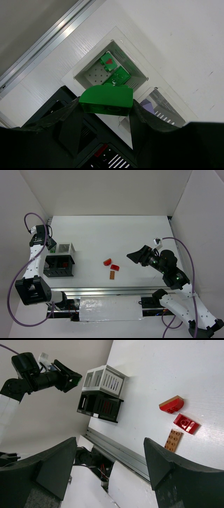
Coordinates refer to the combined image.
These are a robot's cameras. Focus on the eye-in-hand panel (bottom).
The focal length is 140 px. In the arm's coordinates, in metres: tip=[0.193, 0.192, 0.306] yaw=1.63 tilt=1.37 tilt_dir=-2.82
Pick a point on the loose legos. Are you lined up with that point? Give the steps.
Loose legos: at (174, 440)
Spot straight below the gripper: (212, 459)
Error right in the image: about -0.077 m
Error up in the image: about 0.059 m
Image right, in the arm's axes = (cos(yaw), sin(yaw)) = (cos(1.63), sin(1.63)) = (-0.059, 0.998)
Image up, in the arm's axes = (-sin(yaw), cos(yaw)) = (-0.998, -0.059)
Move = error right * image right + error up * image up = -0.077 * (-0.059, 0.998) + 0.059 * (-0.998, -0.059) = (-0.054, -0.080) m
Target = tip + move = (0.193, 0.192) + (-0.054, -0.080) = (0.139, 0.112) m
Length of the move = sqrt((-0.054)^2 + (-0.080)^2) = 0.097 m
Lined up (within 0.02 m)? 0.097 >= 0.02, so no
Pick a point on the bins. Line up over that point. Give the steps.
Bins: at (103, 380)
Spot straight below the gripper: (212, 459)
Error right in the image: about -0.269 m
Error up in the image: about 0.325 m
Image right, in the arm's axes = (cos(yaw), sin(yaw)) = (cos(1.63), sin(1.63)) = (-0.059, 0.998)
Image up, in the arm's axes = (-sin(yaw), cos(yaw)) = (-0.998, -0.059)
Move = error right * image right + error up * image up = -0.269 * (-0.059, 0.998) + 0.325 * (-0.998, -0.059) = (-0.308, -0.288) m
Target = tip + move = (0.193, 0.192) + (-0.308, -0.288) = (-0.115, -0.096) m
Length of the move = sqrt((-0.308)^2 + (-0.288)^2) = 0.422 m
Already lined up (within 0.02 m)? 0.422 >= 0.02, so no
